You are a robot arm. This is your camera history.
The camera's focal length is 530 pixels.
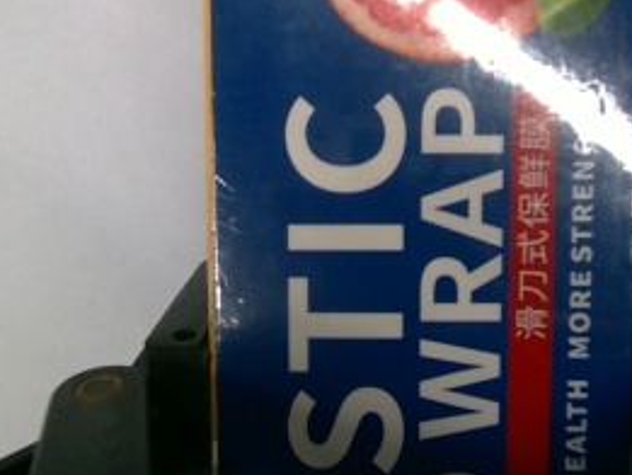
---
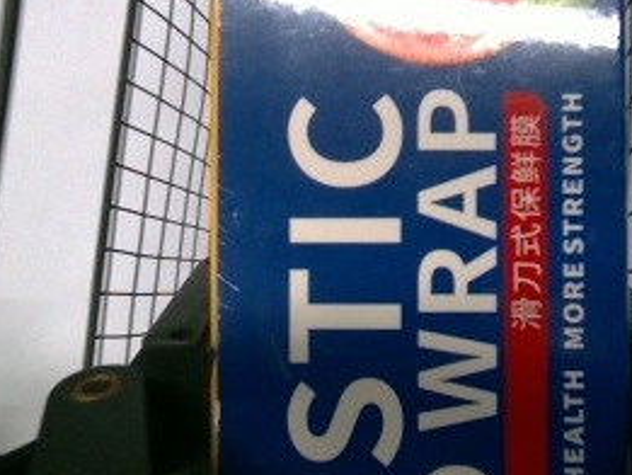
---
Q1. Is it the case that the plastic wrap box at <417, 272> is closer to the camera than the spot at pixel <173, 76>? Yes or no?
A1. Yes.

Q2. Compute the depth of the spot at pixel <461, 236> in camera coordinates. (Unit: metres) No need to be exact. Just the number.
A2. 0.06

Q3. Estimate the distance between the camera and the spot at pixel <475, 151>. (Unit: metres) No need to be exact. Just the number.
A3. 0.06

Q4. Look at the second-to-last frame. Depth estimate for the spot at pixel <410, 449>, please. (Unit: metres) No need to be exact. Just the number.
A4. 0.06

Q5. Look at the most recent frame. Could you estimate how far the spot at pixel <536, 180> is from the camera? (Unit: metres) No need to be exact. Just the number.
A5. 0.06

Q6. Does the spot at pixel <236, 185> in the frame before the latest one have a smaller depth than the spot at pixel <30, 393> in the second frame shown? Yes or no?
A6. Yes.

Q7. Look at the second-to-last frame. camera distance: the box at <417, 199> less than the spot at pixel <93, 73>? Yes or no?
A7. Yes.

